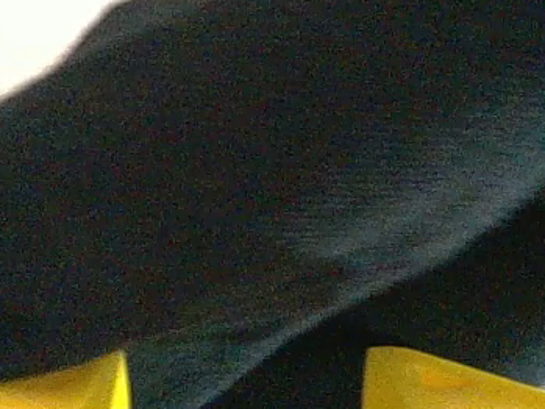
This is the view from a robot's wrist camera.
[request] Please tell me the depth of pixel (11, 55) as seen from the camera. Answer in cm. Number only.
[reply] 34.6
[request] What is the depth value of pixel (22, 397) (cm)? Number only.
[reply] 7.4
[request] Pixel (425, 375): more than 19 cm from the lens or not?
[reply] no
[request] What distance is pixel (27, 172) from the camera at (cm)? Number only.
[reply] 9.3
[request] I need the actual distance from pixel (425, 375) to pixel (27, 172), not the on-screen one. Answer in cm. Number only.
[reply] 6.4
